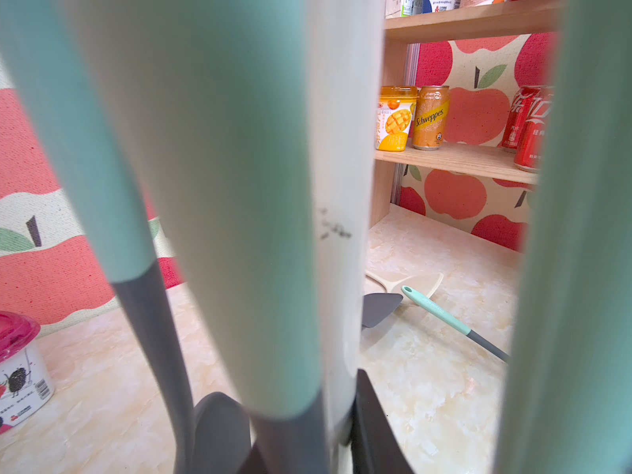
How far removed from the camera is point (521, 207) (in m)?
0.635

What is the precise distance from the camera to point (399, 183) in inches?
34.84

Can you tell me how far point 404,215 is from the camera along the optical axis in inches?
31.50

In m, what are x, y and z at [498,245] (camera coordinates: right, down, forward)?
(0.451, 0.020, 0.637)

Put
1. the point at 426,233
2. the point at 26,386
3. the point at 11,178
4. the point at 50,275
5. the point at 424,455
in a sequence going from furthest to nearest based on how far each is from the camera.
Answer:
the point at 426,233, the point at 50,275, the point at 11,178, the point at 26,386, the point at 424,455

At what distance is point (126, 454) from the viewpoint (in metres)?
0.297

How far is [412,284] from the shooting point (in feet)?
1.574

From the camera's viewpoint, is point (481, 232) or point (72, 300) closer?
point (72, 300)

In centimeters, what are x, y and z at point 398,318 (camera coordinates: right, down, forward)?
(14.1, 13.0, 44.9)

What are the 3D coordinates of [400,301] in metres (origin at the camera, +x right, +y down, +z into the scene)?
(0.135, 0.096, 0.419)

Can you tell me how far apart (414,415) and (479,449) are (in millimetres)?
70

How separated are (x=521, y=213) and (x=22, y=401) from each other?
93.8 cm

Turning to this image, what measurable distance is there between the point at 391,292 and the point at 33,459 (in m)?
0.501

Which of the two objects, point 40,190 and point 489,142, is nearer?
point 40,190

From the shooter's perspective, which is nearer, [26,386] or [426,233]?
[26,386]

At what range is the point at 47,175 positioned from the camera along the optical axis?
1.295ft

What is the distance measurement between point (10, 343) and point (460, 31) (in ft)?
2.506

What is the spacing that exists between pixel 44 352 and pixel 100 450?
206 mm

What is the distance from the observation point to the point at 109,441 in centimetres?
30.7

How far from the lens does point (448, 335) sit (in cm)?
41.6

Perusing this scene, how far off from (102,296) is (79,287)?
3.7cm

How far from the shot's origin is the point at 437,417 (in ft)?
1.032

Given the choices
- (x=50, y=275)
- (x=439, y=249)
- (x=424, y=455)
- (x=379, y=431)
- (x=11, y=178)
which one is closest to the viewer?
(x=379, y=431)
